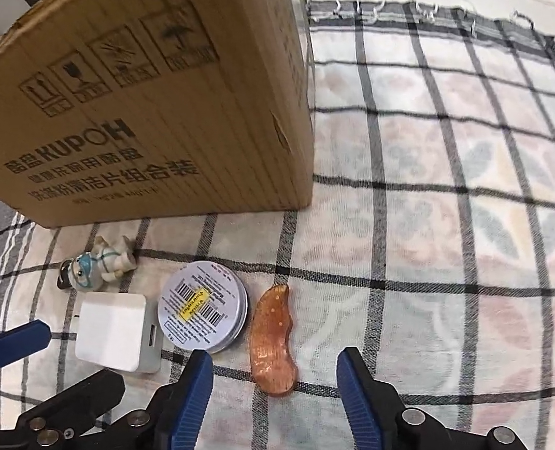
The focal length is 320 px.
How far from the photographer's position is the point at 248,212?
0.194 m

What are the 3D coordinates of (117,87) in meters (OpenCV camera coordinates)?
(-0.057, -0.052, 0.098)

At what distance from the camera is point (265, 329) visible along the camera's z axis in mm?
152

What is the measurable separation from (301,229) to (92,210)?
144mm

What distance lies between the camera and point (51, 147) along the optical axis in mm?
127

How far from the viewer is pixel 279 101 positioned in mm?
111

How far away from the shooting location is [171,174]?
0.501 ft

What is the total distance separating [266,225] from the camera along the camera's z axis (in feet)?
0.614

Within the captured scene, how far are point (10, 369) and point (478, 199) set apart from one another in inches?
15.35

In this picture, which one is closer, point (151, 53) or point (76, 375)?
point (151, 53)

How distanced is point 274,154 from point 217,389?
123 millimetres

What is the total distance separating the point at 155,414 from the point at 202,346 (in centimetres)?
7.5

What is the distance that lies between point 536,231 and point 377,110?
13.3cm

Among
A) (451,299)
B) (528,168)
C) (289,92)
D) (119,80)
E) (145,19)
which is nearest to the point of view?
(145,19)

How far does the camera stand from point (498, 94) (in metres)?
0.198

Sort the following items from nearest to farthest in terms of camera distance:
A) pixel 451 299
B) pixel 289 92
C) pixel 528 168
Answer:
pixel 289 92, pixel 451 299, pixel 528 168

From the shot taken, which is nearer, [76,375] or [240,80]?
[240,80]

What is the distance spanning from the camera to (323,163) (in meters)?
0.198

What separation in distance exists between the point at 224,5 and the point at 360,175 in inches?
5.38

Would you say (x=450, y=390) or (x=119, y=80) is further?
(x=450, y=390)

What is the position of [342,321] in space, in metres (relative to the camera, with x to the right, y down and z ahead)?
(0.033, 0.049, 0.154)

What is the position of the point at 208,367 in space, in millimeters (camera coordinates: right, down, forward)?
(-25, 51, 104)

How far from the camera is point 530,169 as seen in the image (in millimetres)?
166
